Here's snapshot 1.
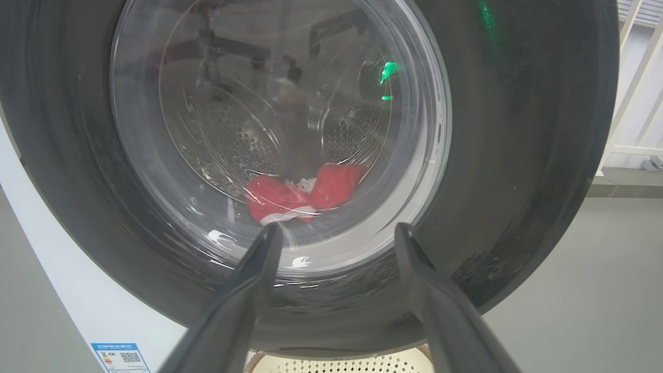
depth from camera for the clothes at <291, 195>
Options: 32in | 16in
16in
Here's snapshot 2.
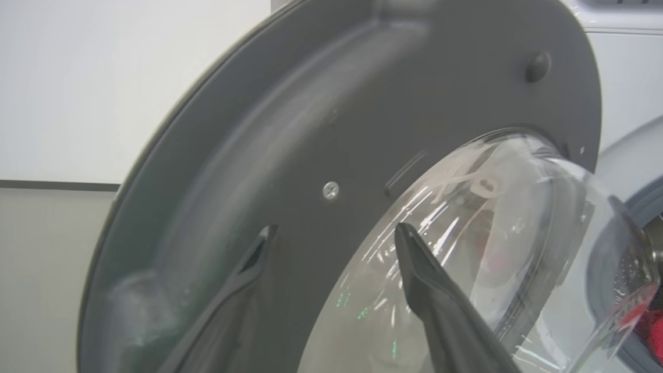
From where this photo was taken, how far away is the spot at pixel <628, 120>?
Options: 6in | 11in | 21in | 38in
11in
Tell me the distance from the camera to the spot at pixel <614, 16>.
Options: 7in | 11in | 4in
11in
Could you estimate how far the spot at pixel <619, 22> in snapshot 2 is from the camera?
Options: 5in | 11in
11in
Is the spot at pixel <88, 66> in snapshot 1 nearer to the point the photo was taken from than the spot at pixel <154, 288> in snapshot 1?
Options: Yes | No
Yes
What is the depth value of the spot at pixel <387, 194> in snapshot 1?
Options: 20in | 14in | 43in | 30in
14in
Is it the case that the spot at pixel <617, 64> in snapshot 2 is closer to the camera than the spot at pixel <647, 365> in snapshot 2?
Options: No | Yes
Yes
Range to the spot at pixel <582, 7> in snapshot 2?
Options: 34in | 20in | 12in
12in
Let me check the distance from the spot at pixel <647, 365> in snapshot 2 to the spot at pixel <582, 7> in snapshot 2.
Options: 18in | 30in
18in
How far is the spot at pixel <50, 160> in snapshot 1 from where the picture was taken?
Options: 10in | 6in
10in
